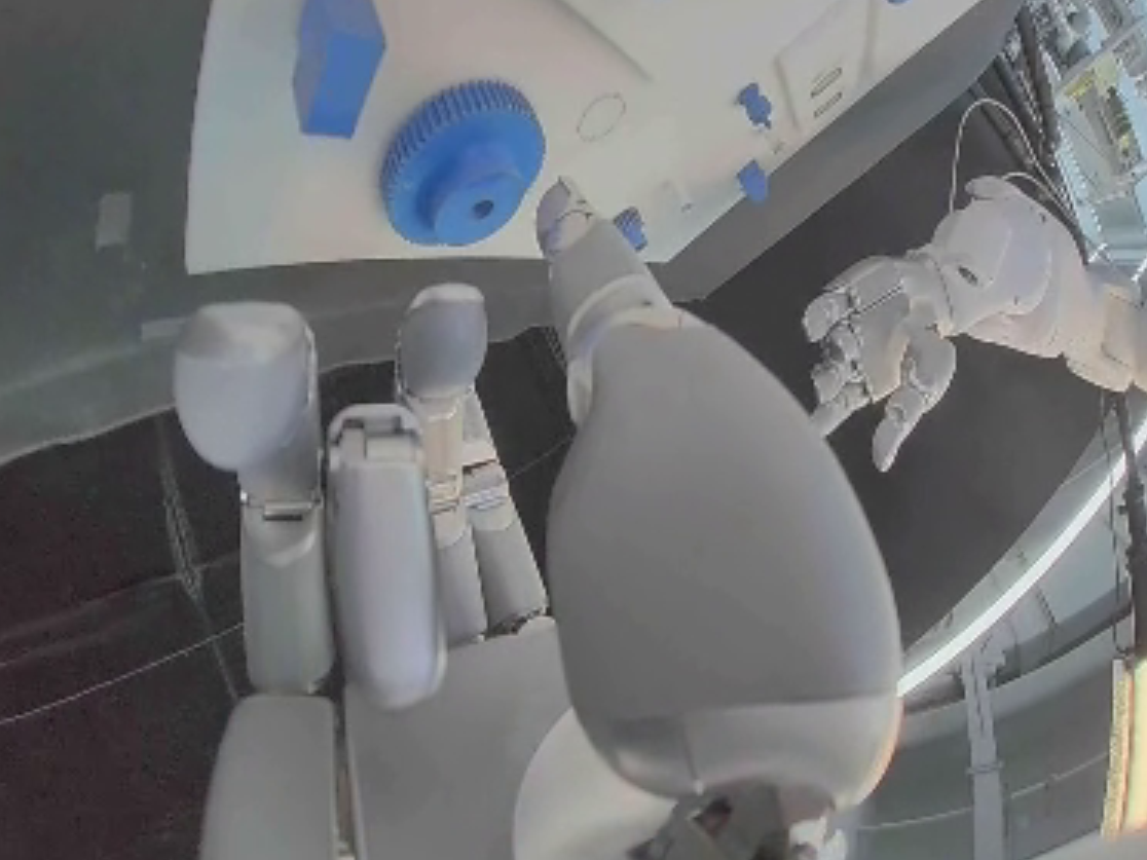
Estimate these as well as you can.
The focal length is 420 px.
Q1. Where in the image can you see a small blue block?
A1. (337, 50)

